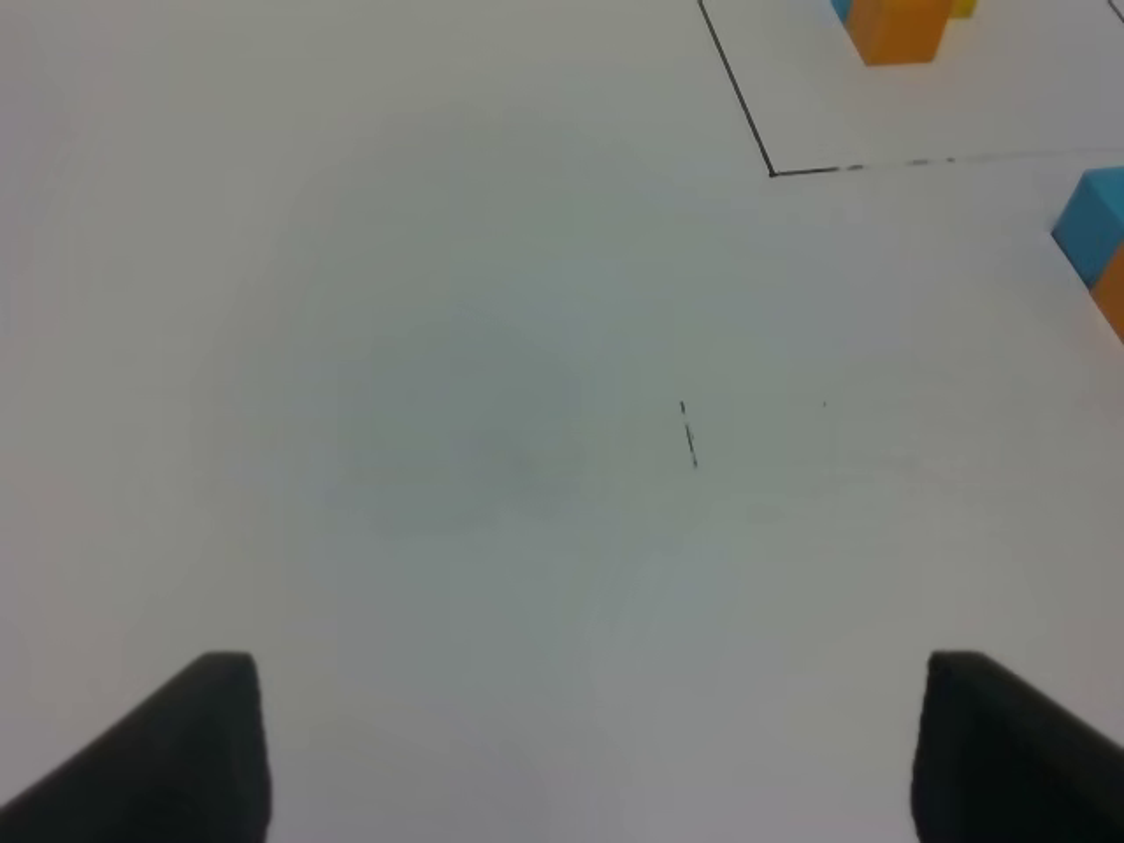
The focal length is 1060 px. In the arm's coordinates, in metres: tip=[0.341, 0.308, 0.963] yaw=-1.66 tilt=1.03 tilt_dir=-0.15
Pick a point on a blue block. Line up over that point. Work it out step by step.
Blue block: at (1091, 227)
Where the gripper would land: below the image
Gap right in the image ≈ 0.254 m
Gap up in the image ≈ 0.306 m
Image right, in the arm's axes = (cos(yaw), sin(yaw)) = (cos(-1.66), sin(-1.66)) = (-0.089, -0.996)
Image up, in the arm's axes = (-sin(yaw), cos(yaw)) = (0.996, -0.089)
Move = gap right × image right + gap up × image up = 0.254 × (-0.089, -0.996) + 0.306 × (0.996, -0.089) = (0.282, -0.280) m
Goal = tip + move = (0.341, 0.308) + (0.282, -0.280) = (0.623, 0.028) m
Length of the move = √(0.282² + (-0.280)²) = 0.397 m
Lined up before the move (within 0.02 m)? 0.397 ≥ 0.02, so no
